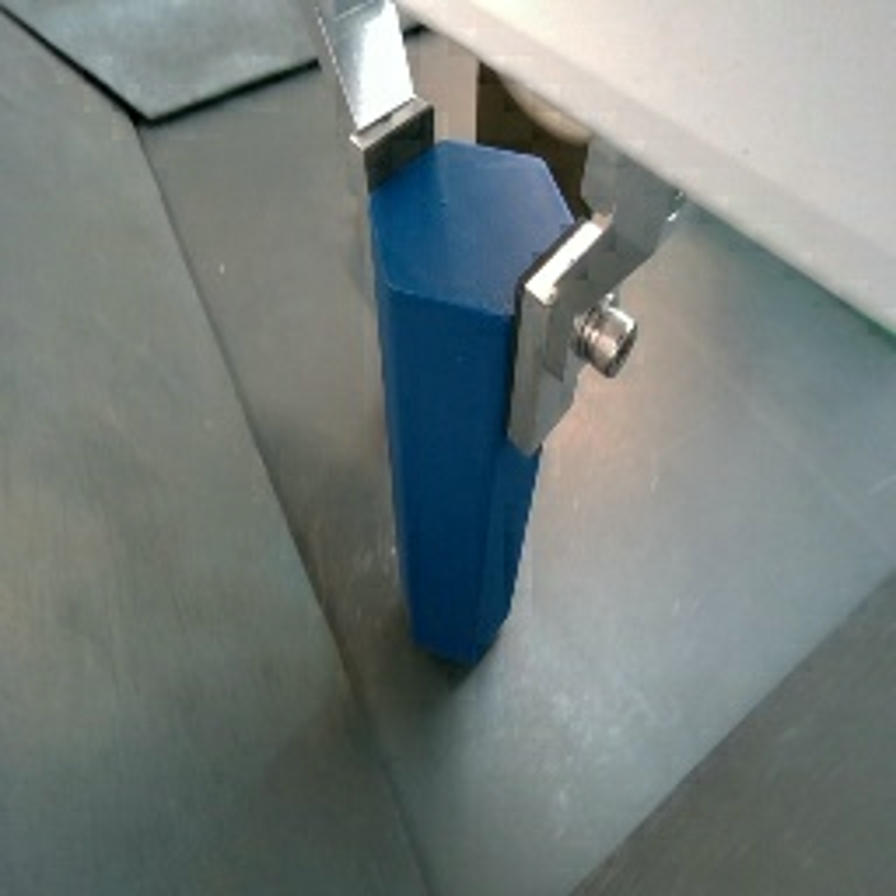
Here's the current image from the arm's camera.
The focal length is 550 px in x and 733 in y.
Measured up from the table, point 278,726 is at 3.9 centimetres.
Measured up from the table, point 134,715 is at 7.1 centimetres.
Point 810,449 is 0.0 centimetres above the table.
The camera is 23.8 centimetres above the table.
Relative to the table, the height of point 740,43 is 20.8 centimetres.
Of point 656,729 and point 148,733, point 656,729 is lower.
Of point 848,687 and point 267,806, point 267,806 is higher.
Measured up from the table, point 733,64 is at 20.7 centimetres.
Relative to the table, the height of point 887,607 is 1.6 centimetres.
